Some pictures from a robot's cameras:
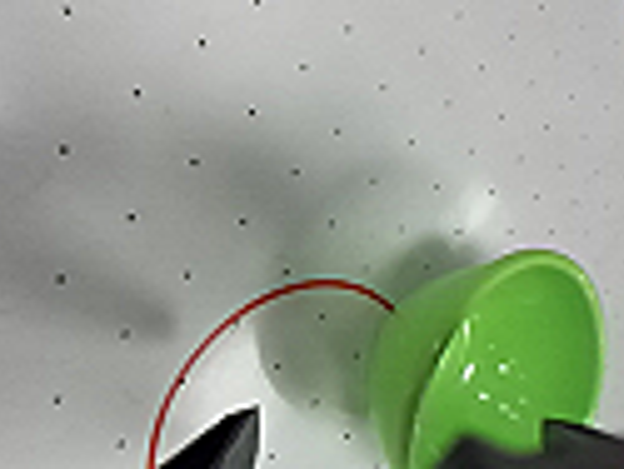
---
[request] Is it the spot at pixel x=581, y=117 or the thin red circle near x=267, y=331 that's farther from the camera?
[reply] the spot at pixel x=581, y=117
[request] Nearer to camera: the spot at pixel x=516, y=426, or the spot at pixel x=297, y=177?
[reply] the spot at pixel x=297, y=177
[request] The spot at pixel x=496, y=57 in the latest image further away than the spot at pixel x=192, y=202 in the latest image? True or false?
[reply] true
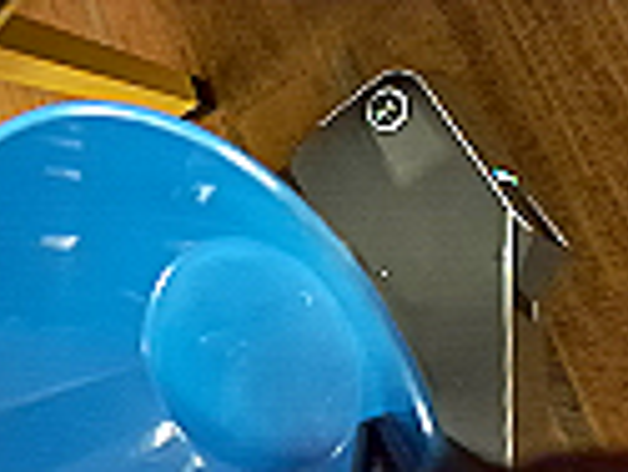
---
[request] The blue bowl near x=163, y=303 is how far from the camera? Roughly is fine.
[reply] ~8 inches
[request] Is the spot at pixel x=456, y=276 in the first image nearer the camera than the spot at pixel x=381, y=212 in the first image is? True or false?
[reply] true
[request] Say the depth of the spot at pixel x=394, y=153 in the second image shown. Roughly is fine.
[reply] ~23 inches
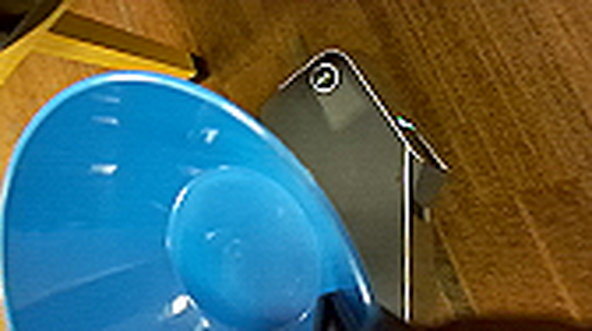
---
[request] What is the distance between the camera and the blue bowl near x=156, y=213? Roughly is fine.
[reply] ~7 inches
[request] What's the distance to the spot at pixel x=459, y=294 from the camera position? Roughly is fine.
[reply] ~31 inches
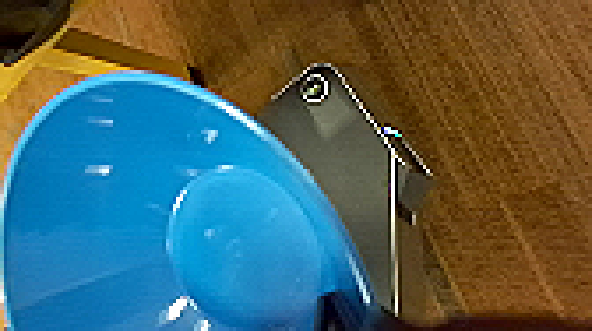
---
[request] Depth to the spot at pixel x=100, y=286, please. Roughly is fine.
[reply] ~7 inches
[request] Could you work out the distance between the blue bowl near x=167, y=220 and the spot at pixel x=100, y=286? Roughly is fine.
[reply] ~2 inches
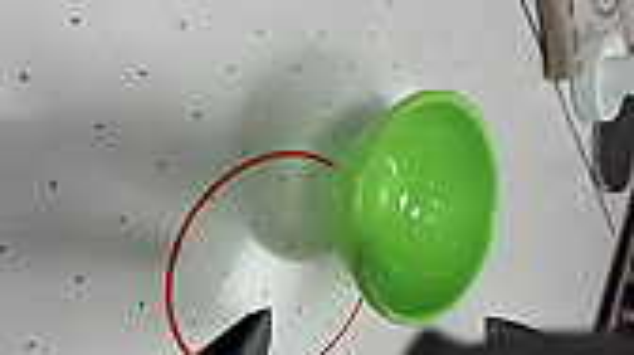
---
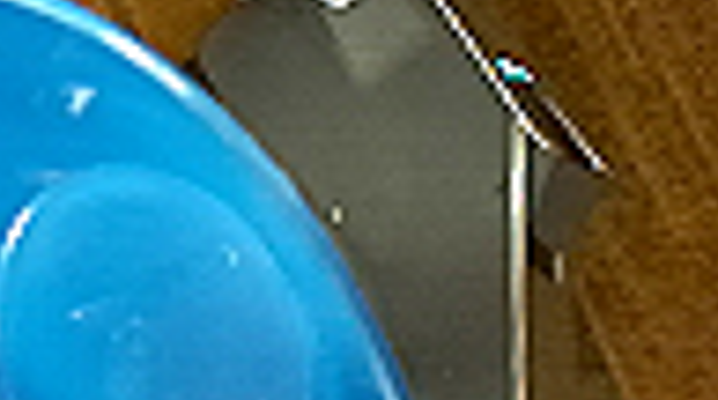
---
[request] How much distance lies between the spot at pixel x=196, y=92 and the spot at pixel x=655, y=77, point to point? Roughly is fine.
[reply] ~30 inches
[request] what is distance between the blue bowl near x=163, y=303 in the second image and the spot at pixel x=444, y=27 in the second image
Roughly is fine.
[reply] ~31 inches
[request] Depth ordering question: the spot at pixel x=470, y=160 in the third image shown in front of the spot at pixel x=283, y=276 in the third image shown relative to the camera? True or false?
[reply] false
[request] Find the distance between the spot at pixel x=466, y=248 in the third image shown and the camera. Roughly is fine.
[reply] ~30 inches
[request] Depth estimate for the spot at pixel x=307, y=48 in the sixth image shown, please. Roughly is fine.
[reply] ~23 inches
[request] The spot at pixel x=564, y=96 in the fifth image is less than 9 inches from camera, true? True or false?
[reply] false
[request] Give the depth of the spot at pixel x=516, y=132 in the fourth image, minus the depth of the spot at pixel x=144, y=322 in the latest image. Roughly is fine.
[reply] 21 inches
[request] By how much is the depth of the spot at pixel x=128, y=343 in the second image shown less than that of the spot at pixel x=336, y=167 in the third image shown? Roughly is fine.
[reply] 15 inches
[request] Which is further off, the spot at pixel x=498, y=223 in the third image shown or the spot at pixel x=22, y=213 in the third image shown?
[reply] the spot at pixel x=498, y=223 in the third image shown
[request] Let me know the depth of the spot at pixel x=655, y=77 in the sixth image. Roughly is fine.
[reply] ~30 inches
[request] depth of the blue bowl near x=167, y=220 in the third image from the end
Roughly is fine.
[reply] ~7 inches
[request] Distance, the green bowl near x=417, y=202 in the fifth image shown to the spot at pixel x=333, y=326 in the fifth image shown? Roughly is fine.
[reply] ~4 inches
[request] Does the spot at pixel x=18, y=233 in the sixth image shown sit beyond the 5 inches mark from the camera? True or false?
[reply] true
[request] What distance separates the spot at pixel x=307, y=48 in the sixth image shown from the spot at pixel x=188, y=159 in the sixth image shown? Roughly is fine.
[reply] ~18 inches
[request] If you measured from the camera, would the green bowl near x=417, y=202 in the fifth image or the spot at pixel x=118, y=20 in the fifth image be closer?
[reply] the spot at pixel x=118, y=20 in the fifth image
